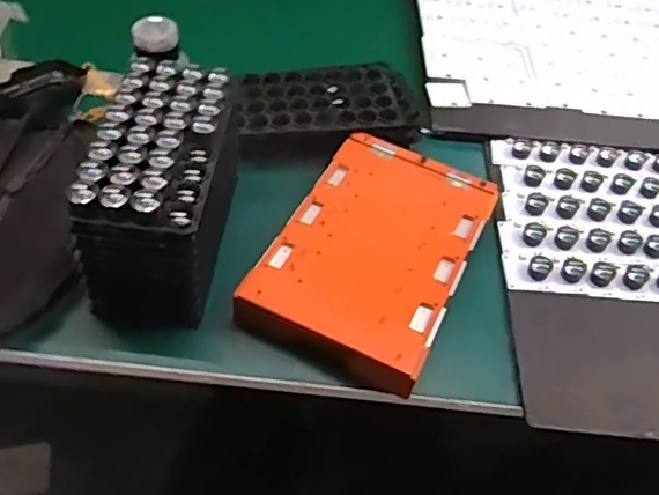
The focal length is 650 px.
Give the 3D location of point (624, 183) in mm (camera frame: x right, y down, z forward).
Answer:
(329, -71, 721)

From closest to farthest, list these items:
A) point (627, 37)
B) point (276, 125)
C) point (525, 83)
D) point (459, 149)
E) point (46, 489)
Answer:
point (276, 125) → point (459, 149) → point (525, 83) → point (627, 37) → point (46, 489)

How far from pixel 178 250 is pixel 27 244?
15.7cm

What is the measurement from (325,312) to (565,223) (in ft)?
0.957

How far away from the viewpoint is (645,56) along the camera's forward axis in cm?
88.7

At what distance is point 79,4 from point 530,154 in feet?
2.600

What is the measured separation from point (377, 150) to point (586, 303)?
257 millimetres

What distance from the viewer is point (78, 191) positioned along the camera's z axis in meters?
0.474

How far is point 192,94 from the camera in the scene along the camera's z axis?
56.1cm

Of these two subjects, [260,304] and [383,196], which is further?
[383,196]

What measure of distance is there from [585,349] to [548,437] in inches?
15.88

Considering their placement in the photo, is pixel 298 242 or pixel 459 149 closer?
pixel 298 242

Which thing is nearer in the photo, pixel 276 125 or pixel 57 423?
pixel 276 125

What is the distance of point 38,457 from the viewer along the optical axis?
1191mm

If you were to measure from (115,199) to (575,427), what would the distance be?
1.333ft

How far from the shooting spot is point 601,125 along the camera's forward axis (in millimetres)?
779

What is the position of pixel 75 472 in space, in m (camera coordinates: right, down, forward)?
(-0.469, 0.415, 1.196)

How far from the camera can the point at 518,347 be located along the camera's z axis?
1.928 feet

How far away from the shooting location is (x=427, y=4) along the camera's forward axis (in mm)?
917

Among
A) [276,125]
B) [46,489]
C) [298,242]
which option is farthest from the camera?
[46,489]

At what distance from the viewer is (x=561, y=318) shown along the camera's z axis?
2.018ft

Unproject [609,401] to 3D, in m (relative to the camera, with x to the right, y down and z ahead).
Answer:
(0.244, 0.134, 0.563)

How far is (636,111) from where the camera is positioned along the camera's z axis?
0.805m
